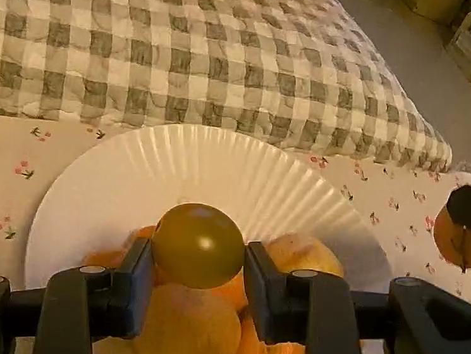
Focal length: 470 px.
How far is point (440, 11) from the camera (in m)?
2.123
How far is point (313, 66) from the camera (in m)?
0.390
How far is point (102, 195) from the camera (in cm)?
25.6
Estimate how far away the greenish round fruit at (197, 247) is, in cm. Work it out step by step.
Real size ≈ 2.8 cm
Edges: (197, 203), (197, 289)
Size in the image = 289 − 203 = 86 px
Depth = focal length × real size ÷ size in the image = 470 × 2.8 ÷ 86 = 15.3 cm
